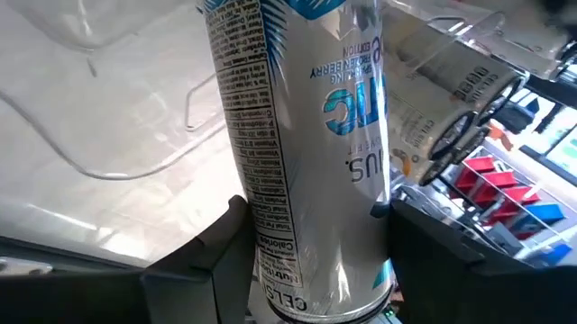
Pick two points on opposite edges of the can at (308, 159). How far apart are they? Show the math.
True span ≈ 4.5 cm
Opposite edges: (236, 163), (384, 155)
Span in pixels = √((384 − 236)² + (163 − 155)²) = 148 px
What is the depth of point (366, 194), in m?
0.085
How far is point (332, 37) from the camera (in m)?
0.072
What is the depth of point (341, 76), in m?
0.075
